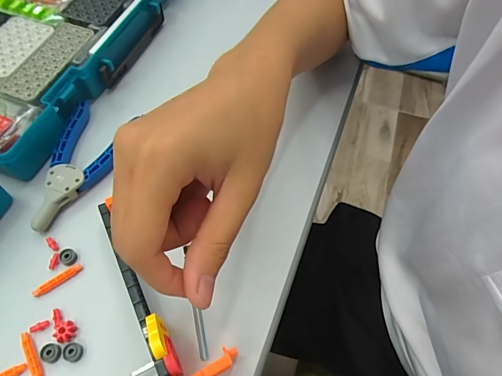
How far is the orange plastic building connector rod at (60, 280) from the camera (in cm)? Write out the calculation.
Edges: (32, 296), (82, 265)
Actual size ~ 4.4 cm
Apparent size = sqrt((82 - 32)**2 + (296 - 265)**2) = 59 px
Focal length ~ 370 px
Depth = focal length * actual size / apparent size = 370 * 4.4 / 59 = 27.6 cm
